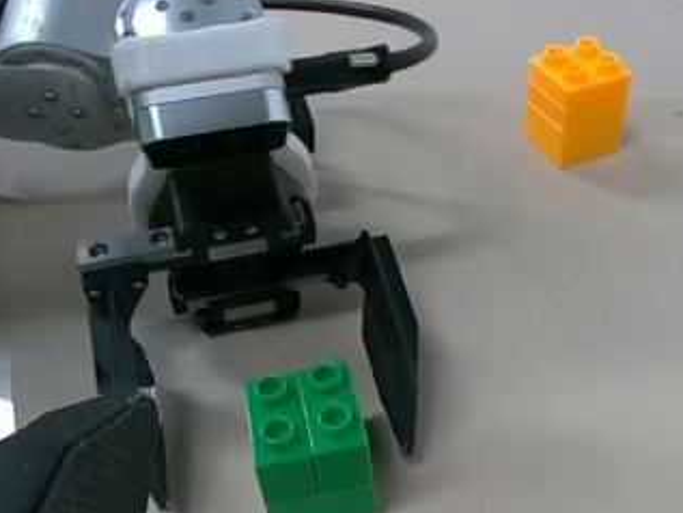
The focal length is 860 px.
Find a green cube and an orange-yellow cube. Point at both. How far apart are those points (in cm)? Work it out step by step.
Green cube: at (337, 427), depth ≈ 22.1 cm
Orange-yellow cube: at (580, 82), depth ≈ 33.9 cm
Gap across the image ≈ 15.4 cm
Depth gap = 33.9 − 22.1 = 11.8 cm
Total distance = √(gap across the image² + depth gap²) = √(15.4² + 11.8²) = 19.4 cm
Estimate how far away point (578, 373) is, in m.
0.28
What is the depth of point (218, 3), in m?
0.28
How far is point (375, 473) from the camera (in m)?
0.26
